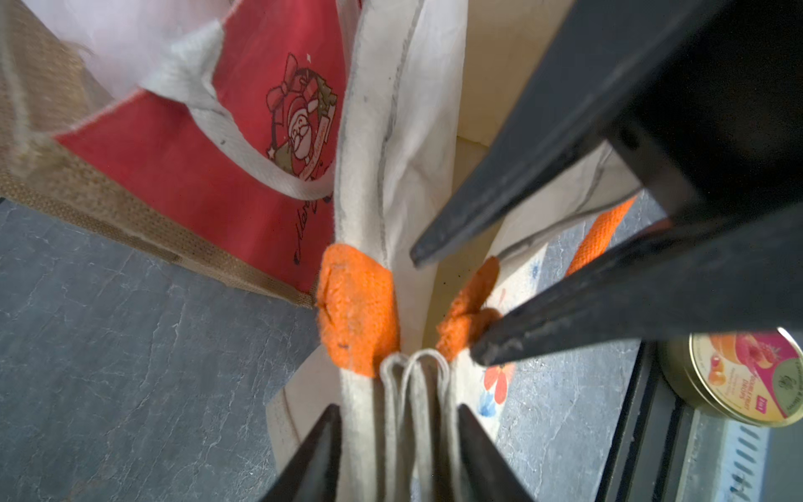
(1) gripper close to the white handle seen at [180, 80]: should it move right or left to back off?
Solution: right
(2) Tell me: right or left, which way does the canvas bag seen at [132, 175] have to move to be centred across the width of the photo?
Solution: right
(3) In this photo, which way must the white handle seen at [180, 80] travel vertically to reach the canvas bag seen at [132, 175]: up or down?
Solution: down
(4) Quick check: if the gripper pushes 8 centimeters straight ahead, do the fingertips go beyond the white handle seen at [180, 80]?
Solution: yep
